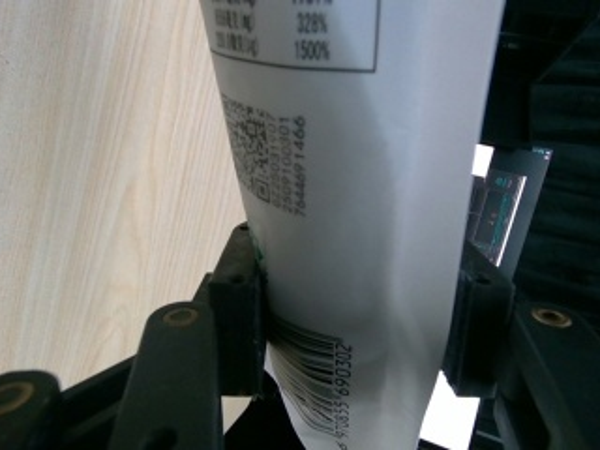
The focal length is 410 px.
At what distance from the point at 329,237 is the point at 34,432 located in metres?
0.047

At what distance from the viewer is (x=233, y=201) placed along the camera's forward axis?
1.175ft

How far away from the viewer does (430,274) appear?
0.232 ft

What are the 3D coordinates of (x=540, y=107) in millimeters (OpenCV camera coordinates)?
(1084, -528, 1802)

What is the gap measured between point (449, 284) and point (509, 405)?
0.076 ft

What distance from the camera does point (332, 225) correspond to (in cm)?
6.7

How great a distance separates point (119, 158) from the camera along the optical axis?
0.700 feet

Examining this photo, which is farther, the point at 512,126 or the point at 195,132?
the point at 512,126

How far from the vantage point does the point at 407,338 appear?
0.076m

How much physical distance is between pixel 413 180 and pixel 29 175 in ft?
0.547

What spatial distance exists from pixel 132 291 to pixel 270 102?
0.741ft

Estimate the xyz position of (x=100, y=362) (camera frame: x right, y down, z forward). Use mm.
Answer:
(-118, 82, 242)

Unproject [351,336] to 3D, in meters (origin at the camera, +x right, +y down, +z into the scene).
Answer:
(0.010, 0.021, 0.076)

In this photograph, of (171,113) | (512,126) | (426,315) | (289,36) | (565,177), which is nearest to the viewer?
(289,36)

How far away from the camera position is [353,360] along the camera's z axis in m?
0.079

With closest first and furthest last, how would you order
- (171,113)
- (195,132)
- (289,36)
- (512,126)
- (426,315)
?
(289,36)
(426,315)
(171,113)
(195,132)
(512,126)

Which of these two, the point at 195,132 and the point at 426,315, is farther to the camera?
the point at 195,132

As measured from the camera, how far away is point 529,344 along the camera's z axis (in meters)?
0.063

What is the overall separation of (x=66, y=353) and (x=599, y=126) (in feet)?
7.176

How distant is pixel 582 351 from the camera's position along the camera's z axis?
0.202ft

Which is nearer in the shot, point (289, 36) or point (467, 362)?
point (289, 36)

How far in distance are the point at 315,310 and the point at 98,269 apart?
0.600 feet

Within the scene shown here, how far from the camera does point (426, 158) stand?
0.201 feet
